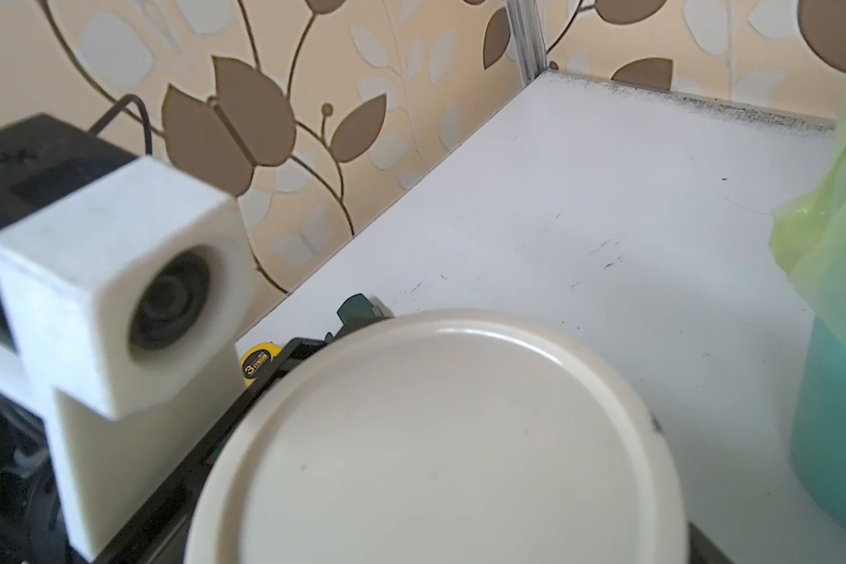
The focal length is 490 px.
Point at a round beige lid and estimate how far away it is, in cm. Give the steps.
Location: (438, 548)
Edges: (195, 516), (685, 516)
Apparent size = 685 - 195 = 490 px
True size ≈ 7.5 cm
Depth = focal length × true size / apparent size = 490 × 7.5 / 490 = 7.5 cm
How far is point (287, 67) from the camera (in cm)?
60.2
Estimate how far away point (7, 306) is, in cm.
7.8
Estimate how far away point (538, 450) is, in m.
0.08
